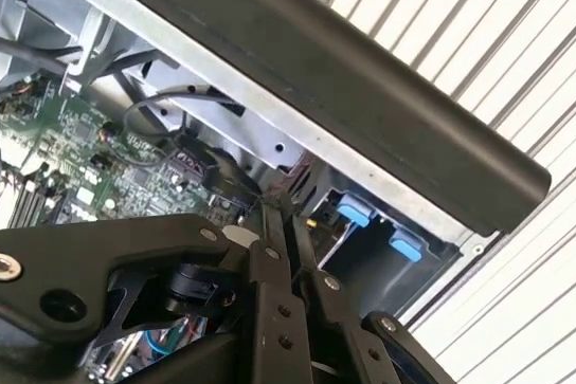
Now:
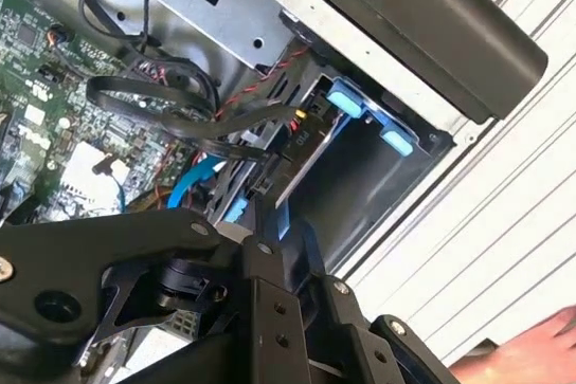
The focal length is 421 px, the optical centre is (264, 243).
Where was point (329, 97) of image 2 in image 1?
[338, 209]
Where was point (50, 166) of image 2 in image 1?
hidden
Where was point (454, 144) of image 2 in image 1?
[461, 254]
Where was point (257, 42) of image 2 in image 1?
[279, 147]
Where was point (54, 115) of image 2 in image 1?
[102, 196]
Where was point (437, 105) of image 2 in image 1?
[442, 220]
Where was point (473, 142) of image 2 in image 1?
[480, 253]
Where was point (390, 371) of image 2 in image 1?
on the gripper
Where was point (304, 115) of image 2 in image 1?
[314, 224]
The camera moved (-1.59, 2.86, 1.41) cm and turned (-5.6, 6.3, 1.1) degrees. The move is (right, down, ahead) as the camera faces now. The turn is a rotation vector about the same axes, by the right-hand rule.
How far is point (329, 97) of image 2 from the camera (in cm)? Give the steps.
Same point in image 1: (338, 209)
Lens distortion: small
Without the rotation = (338, 209) rotated by (5.6, -6.3, -1.1) degrees = (291, 167)
Parallax in y = 167 - 97 = 70 px
Pixels from centre = 167 - 243 = -76 px
Depth = (focal length * move down - pixels from centre * move ahead) / parallax = (421 * 2.86 - (-76) * 1.41) / 70 = (1204.06 - (-107.16)) / 70 = 1311.22 / 70 = 18.7 cm
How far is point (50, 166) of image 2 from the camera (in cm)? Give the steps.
Same point in image 1: hidden, so can't triangulate
Depth by eye ≈ 35.1 cm
